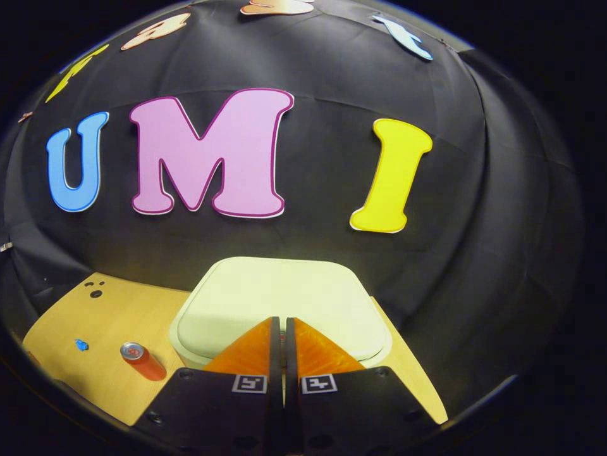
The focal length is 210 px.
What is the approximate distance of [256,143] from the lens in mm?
338

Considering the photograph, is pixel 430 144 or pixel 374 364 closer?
pixel 374 364

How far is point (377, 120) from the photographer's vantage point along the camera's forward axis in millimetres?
339

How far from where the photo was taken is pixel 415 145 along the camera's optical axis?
369 millimetres

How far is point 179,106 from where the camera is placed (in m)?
0.271

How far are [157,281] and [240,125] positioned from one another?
0.553 meters

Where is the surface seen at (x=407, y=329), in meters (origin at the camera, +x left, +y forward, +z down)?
(-0.433, 0.645, 0.451)

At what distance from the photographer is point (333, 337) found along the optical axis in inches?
5.93

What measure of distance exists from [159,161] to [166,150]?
0.032m

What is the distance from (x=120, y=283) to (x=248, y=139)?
2.344ft

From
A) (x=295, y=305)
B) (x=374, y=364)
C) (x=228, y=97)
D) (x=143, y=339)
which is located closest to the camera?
(x=374, y=364)

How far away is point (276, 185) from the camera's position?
0.384 metres

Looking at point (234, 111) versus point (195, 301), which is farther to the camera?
point (234, 111)

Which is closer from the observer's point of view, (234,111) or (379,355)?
(379,355)

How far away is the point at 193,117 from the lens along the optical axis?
29.1 centimetres

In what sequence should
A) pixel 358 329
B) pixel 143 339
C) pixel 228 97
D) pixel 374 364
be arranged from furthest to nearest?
pixel 143 339, pixel 228 97, pixel 358 329, pixel 374 364

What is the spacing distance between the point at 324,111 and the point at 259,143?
0.143 metres

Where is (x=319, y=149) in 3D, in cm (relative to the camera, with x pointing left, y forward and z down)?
(-3.4, 36.1, -16.7)

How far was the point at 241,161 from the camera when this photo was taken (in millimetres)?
349

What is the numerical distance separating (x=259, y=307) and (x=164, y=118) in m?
0.417

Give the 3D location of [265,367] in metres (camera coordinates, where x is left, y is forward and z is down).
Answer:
(0.017, 0.078, 0.078)

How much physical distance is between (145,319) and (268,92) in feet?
2.257

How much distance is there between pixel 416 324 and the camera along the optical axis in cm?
61.3
